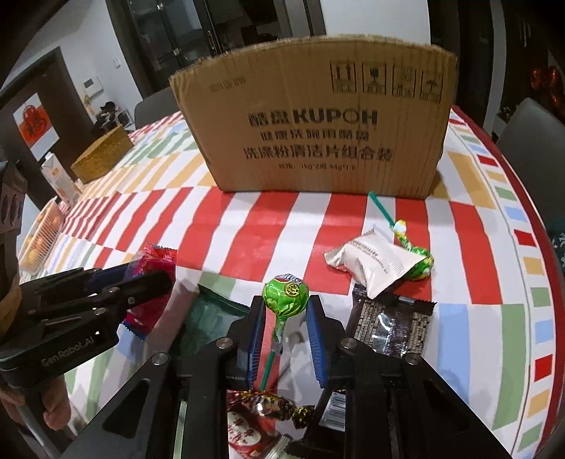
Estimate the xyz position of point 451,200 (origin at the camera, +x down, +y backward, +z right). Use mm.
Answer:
(-47, -183, 180)

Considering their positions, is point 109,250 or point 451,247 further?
point 109,250

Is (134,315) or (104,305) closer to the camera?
(104,305)

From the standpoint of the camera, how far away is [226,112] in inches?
6.11

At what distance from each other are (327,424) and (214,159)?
243 mm

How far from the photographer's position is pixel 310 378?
0.409 feet

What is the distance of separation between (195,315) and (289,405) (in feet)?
0.346

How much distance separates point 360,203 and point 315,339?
152 mm

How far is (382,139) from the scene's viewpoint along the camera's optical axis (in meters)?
0.147

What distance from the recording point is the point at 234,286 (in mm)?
176

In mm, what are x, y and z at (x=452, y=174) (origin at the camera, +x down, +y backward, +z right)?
(-86, -205, 209)

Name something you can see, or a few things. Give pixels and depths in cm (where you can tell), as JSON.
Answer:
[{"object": "white packet", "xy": [374, 264], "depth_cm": 12.5}, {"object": "red-white packet", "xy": [247, 434]}, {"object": "dark green packet", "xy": [208, 317], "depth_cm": 15.9}, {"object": "dark brown packet", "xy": [392, 325], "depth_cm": 12.0}, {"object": "wrapped candy", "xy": [268, 406], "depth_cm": 10.1}, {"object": "green lollipop", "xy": [285, 291], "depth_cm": 11.2}]

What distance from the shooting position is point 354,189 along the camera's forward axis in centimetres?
20.3

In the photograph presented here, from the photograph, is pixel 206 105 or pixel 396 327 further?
pixel 206 105

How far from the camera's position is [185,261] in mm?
203

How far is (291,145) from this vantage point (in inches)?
6.91

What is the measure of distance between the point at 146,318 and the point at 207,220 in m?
0.131

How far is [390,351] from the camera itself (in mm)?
110
